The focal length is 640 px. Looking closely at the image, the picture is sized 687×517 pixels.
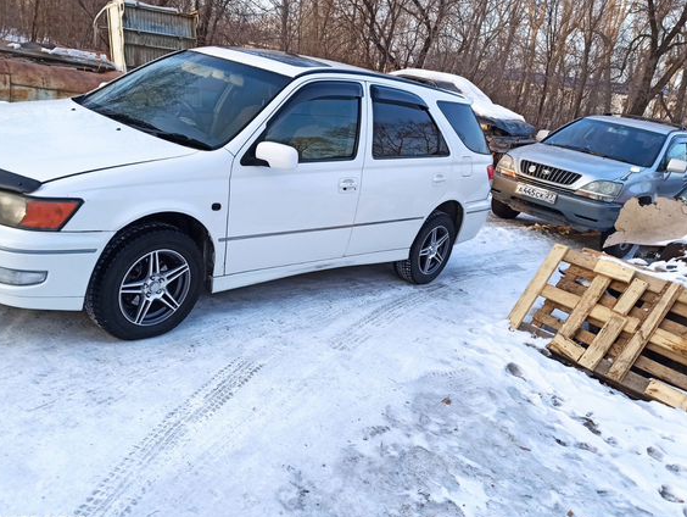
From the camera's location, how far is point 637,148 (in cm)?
911

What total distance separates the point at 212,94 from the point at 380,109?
135 cm

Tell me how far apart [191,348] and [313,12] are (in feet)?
59.7

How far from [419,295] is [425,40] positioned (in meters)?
16.2

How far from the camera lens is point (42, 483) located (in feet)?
8.46

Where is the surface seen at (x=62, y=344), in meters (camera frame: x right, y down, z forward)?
(-1.62, 0.50, 3.64)

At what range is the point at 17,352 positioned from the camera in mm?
3451

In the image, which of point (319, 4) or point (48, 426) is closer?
point (48, 426)

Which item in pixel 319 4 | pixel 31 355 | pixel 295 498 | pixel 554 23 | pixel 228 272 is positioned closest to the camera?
pixel 295 498

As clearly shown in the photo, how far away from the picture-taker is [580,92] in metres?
24.4

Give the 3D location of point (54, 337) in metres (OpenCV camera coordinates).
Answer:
(-1.70, 0.46, 3.70)

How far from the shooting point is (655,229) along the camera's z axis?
6415mm

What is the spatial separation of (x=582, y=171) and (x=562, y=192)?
371 mm

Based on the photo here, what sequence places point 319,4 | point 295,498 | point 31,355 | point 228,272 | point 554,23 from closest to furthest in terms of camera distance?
point 295,498 < point 31,355 < point 228,272 < point 319,4 < point 554,23

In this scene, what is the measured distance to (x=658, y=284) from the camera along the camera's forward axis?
4835 millimetres

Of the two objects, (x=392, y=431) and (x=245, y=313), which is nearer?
(x=392, y=431)

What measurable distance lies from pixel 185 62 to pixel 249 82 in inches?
28.6

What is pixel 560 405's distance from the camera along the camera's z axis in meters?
4.15

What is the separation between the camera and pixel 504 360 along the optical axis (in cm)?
463

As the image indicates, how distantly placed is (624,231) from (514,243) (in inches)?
69.9

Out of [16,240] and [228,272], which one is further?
[228,272]

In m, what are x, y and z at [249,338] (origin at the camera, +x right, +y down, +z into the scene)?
(-0.62, 0.52, 4.19)

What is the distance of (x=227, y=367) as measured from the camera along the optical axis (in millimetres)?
3768
